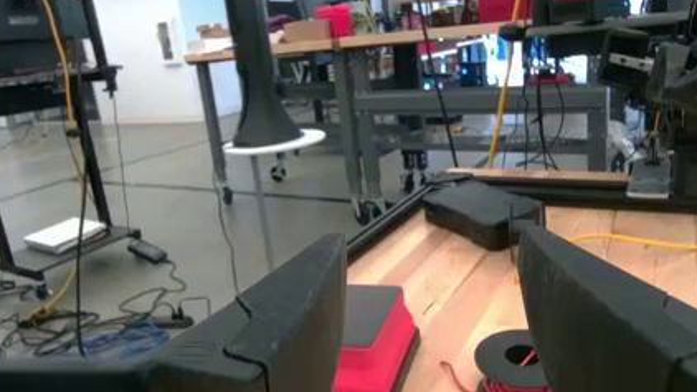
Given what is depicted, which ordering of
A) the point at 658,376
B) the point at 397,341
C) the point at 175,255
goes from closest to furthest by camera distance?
the point at 658,376 → the point at 397,341 → the point at 175,255

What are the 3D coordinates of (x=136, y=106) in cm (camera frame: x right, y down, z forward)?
(-235.0, -100.1, 608.0)

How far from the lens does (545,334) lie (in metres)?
0.091

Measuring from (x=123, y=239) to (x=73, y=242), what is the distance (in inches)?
10.80

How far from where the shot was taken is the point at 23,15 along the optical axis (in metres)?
2.369

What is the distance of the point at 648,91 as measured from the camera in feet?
1.704

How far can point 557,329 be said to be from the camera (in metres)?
0.086

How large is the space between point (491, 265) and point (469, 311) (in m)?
0.104

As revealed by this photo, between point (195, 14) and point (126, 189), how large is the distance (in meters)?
2.605

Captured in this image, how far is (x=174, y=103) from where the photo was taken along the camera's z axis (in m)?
6.057

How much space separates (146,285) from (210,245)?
1.497 ft

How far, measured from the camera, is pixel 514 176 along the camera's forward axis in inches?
34.50

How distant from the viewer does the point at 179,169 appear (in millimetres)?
4401

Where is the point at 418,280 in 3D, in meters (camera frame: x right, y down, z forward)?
(0.077, 0.091, 0.582)

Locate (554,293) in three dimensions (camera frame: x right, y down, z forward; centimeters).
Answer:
(3.4, 1.6, 8.6)

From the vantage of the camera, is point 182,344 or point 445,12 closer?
point 182,344

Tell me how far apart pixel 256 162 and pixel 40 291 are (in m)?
1.253

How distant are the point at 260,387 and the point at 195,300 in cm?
234.9

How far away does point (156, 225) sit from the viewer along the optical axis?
3.310m

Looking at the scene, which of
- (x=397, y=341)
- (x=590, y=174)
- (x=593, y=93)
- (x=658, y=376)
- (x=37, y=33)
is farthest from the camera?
(x=37, y=33)

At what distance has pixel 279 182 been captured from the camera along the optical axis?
3.917m

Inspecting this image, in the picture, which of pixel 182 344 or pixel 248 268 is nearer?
pixel 182 344

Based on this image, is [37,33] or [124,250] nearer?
[37,33]
